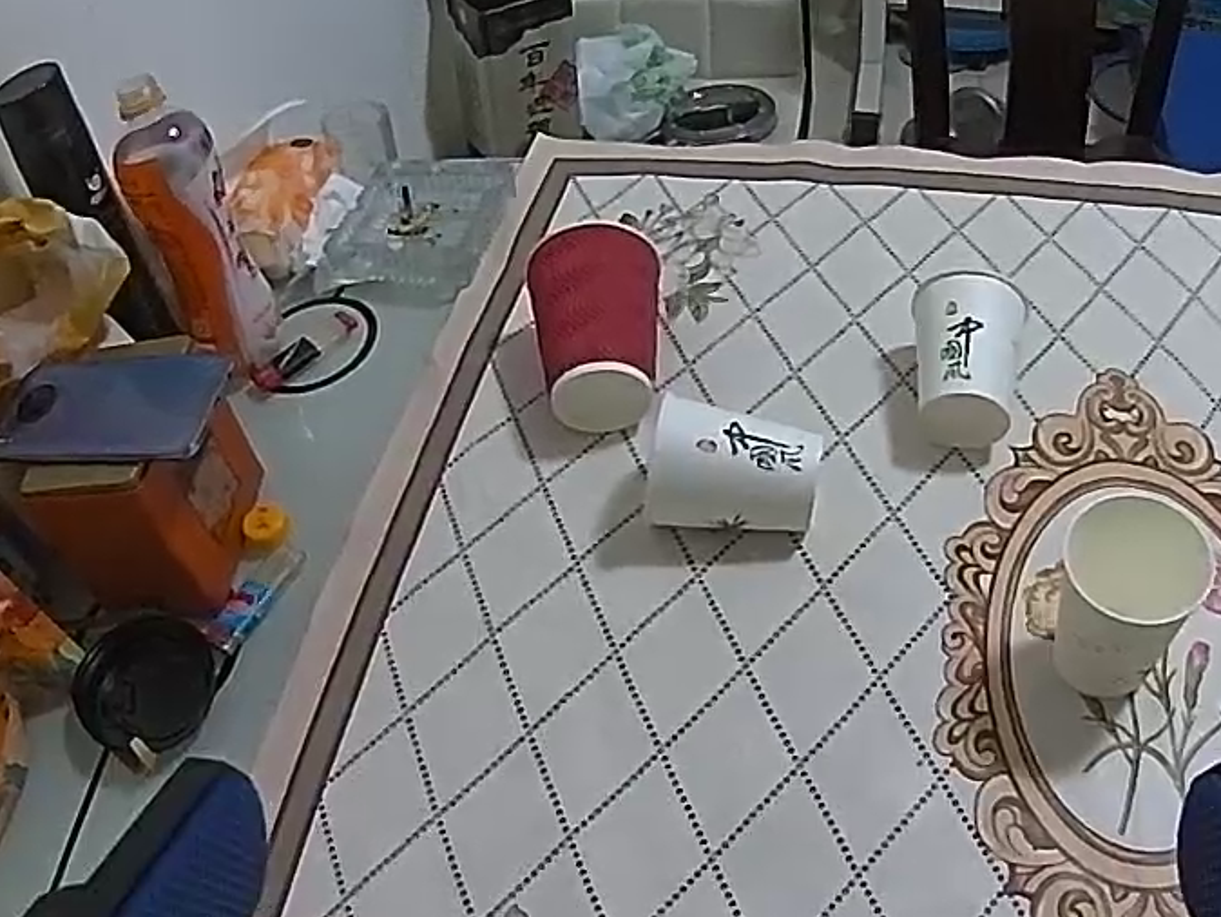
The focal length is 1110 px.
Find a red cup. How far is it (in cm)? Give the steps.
Location: (591, 325)
Edges: (592, 222), (592, 435)
Apparent size = 435 − 222 = 213 px
Physical size ≈ 13.0 cm
Distance from the camera = focal length × physical size / apparent size = 1110 × 13.0 / 213 = 67.7 cm
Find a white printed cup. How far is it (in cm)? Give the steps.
Location: (736, 463)
Edges: (636, 458), (820, 475)
Apparent size = √((820 − 636)² + (475 − 458)²) = 185 px
Physical size ≈ 9.3 cm
Distance from the camera = focal length × physical size / apparent size = 1110 × 9.3 / 185 = 55.8 cm
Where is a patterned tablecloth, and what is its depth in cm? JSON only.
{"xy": [711, 841], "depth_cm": 48.1}
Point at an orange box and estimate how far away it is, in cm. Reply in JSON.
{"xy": [127, 481], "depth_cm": 50.3}
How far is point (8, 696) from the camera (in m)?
0.515
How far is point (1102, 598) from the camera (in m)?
0.457
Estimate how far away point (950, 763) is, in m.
0.498
